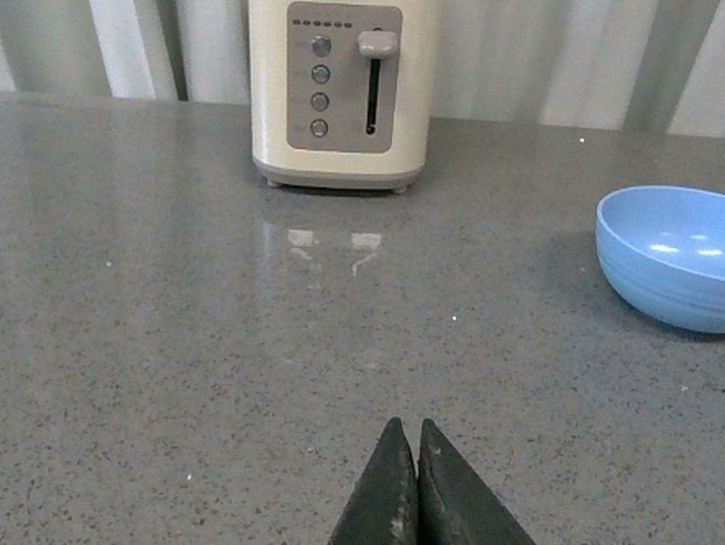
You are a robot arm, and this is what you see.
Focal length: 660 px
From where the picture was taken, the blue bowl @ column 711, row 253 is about 469 millimetres away.
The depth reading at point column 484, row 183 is 626 millimetres.
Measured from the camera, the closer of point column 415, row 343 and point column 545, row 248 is point column 415, row 343.
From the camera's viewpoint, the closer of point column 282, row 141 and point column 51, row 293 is point column 51, row 293.
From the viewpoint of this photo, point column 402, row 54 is 502 millimetres away.
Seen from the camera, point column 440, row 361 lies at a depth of 377 millimetres.
